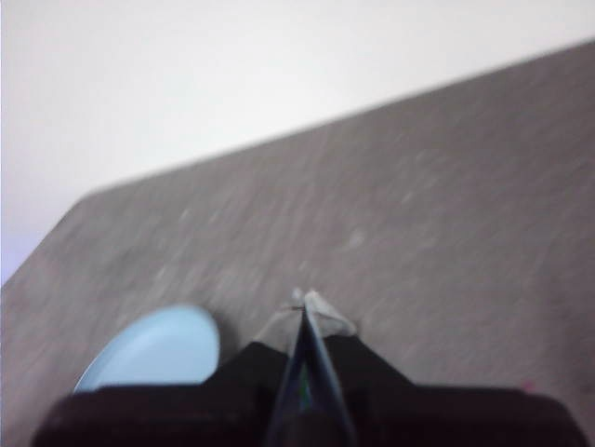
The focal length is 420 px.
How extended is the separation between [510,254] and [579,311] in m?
0.08

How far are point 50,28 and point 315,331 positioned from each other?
881 millimetres

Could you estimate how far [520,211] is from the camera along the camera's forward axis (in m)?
0.44

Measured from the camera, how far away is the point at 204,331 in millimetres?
482

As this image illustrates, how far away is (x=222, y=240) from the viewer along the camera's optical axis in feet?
2.11

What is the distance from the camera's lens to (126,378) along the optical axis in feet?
1.63

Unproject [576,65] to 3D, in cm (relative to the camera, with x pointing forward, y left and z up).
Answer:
(58.7, -38.0, 21.9)

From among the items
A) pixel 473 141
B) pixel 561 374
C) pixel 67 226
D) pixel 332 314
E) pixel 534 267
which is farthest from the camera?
pixel 67 226

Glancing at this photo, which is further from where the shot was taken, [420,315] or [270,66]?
[270,66]

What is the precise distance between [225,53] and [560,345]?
2.154 ft

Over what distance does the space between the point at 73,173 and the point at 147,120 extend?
282 millimetres

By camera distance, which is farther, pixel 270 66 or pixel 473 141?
pixel 270 66

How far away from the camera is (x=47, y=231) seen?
3.463 ft

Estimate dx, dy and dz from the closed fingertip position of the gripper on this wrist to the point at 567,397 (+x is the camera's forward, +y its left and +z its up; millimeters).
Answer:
(170, -190, -101)

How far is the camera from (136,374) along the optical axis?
497 mm

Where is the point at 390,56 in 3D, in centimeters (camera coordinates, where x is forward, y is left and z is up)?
(68.7, -14.0, 27.1)

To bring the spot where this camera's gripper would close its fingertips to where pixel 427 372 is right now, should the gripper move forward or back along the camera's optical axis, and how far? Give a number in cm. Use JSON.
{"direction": "forward", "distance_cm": 22.7}

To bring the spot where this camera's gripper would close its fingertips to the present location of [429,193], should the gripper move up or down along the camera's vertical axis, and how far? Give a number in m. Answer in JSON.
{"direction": "up", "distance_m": 0.062}

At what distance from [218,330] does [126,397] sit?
471mm

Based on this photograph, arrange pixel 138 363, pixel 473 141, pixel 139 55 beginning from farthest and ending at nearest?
1. pixel 139 55
2. pixel 473 141
3. pixel 138 363

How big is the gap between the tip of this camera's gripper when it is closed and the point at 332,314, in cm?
32.4

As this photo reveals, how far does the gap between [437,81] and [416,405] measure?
28.58 inches

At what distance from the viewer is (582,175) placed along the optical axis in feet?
1.45

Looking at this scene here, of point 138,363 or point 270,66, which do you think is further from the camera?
point 270,66

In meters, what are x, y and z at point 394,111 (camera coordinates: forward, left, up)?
(0.713, -0.152, 0.189)

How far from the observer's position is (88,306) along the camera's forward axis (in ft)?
2.17

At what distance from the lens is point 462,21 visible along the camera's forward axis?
0.63 m
